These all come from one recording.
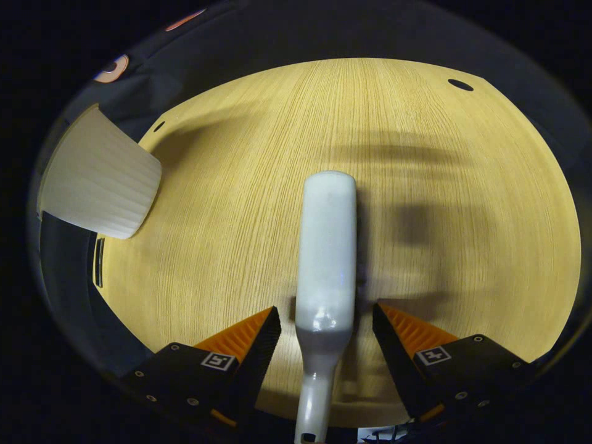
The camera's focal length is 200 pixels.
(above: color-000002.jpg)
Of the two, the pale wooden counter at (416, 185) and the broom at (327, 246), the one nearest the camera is the broom.
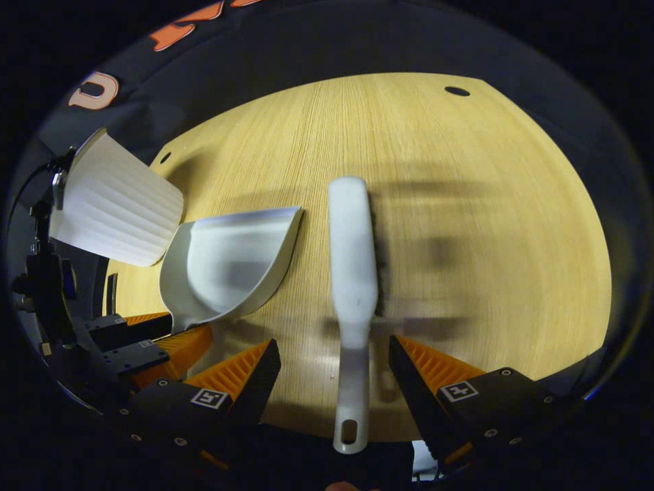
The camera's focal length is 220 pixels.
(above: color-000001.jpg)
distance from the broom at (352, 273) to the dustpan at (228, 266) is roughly 16.6 cm
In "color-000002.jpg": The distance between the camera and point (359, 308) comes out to 13.4 cm.
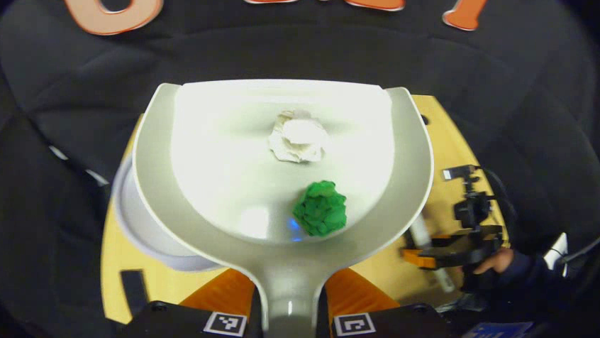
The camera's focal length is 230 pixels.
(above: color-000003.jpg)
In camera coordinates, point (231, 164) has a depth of 16.2 cm.
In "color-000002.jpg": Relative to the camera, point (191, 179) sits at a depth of 24.5 cm.
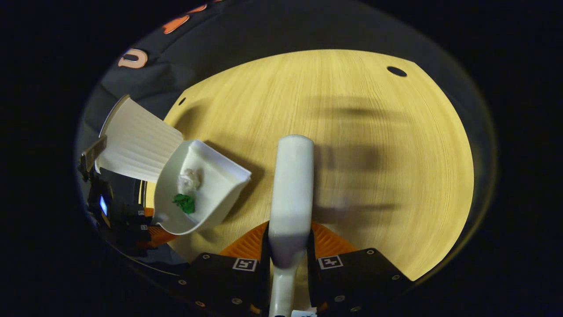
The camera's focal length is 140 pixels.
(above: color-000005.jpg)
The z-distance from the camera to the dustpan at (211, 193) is 23.7 cm.
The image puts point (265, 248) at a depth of 9.4 cm.
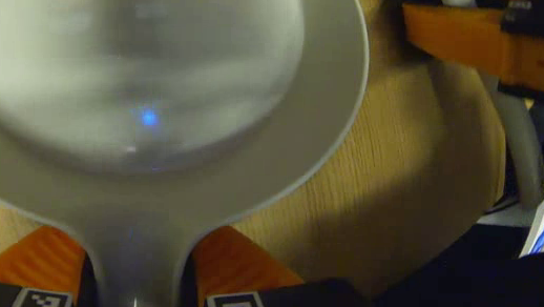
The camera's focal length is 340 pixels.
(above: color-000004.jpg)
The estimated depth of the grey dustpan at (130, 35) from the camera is 13.6 cm.
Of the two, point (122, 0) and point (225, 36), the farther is point (225, 36).
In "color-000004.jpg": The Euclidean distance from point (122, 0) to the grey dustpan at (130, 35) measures 2.0 cm.
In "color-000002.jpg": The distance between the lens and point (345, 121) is 19.4 cm.
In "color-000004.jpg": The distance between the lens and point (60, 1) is 11.6 cm.
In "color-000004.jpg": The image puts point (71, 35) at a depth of 12.3 cm.
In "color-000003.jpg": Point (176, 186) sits 14.6 cm from the camera.
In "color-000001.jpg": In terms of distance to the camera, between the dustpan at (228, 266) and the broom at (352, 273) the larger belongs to the dustpan.
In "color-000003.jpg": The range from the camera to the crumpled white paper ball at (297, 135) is 15.5 cm.
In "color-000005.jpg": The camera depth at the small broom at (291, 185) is 12.2 cm.
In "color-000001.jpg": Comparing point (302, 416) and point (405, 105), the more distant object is point (405, 105).
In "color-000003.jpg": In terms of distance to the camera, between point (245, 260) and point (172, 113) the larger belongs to point (172, 113).
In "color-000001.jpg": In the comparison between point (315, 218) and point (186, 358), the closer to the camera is point (186, 358).
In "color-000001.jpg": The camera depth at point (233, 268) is 24.5 cm.
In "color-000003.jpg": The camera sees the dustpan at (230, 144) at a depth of 16.5 cm.
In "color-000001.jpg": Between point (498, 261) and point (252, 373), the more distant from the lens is point (498, 261).
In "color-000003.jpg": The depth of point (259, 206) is 15.4 cm.
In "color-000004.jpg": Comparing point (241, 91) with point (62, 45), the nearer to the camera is point (62, 45).
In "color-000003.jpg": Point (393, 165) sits 16.9 cm from the camera.
